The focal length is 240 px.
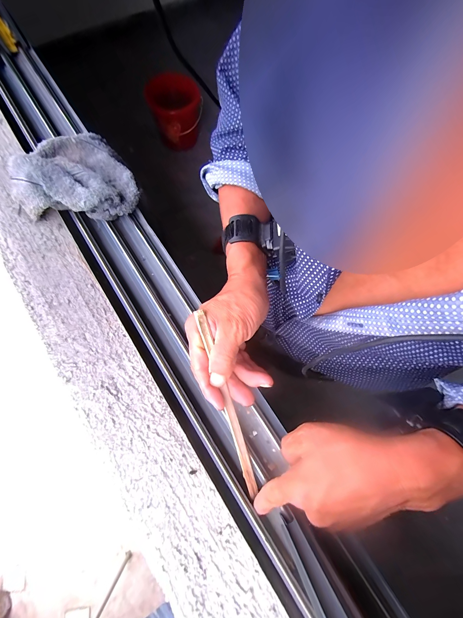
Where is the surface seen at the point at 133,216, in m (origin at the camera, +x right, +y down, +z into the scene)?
(-0.144, -0.135, 0.358)

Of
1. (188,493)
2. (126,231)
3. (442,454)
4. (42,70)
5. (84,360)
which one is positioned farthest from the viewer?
(42,70)

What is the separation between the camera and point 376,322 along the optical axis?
0.721 ft

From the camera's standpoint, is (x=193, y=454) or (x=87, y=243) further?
(x=87, y=243)

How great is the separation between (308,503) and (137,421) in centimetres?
21.1

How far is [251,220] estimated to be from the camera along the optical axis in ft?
0.938

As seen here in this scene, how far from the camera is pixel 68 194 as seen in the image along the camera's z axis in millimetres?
320

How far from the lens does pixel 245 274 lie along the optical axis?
26.7 centimetres

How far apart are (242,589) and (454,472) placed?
0.838 feet

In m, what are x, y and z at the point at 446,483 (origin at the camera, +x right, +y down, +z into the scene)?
(0.167, 0.136, 0.190)

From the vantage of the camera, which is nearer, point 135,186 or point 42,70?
point 135,186

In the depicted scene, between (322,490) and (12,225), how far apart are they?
1.741 feet

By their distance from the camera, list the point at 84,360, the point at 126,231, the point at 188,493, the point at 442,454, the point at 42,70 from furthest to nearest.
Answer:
the point at 42,70 > the point at 126,231 > the point at 84,360 > the point at 188,493 > the point at 442,454

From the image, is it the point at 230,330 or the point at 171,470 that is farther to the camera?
the point at 171,470

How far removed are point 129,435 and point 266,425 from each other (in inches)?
6.69

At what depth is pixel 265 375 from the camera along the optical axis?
25.2cm

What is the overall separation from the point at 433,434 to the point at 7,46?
0.875m

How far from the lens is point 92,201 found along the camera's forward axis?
31.6 centimetres

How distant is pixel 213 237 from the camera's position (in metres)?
1.539

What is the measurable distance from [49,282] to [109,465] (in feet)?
0.859

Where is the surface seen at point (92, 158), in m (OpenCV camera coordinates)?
(-0.213, -0.230, 0.372)

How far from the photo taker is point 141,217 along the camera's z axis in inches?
14.41

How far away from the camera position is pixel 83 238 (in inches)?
13.88
